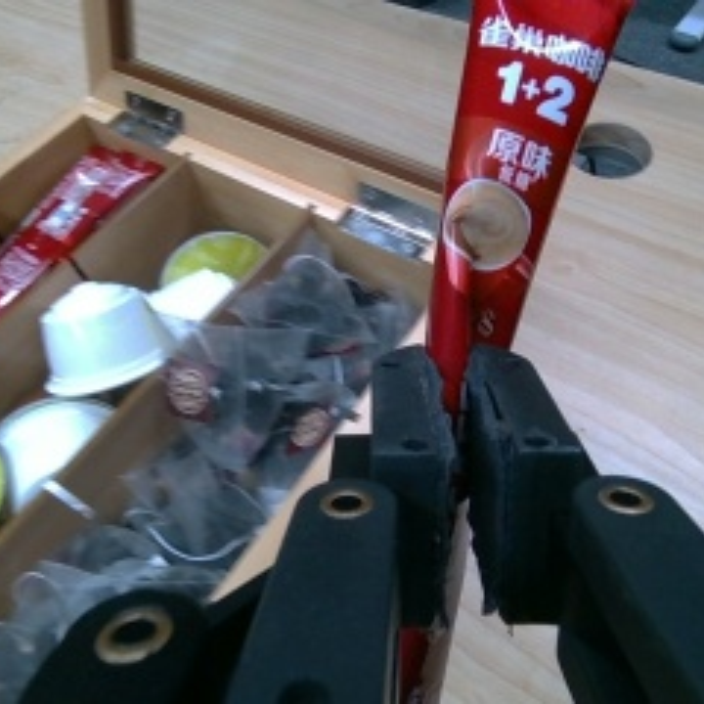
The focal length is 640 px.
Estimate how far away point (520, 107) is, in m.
0.087
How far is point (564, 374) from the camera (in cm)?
29.4
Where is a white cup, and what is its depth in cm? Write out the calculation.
Pixel: (110, 344)
Endpoints: (104, 281), (111, 387)
Apparent span = sqrt((111 - 104)^2 + (387 - 281)^2) = 106 px
Actual span: about 4.2 cm
Depth = focal length * actual span / apparent span = 640 * 4.2 / 106 = 25.4 cm
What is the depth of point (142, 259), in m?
0.282
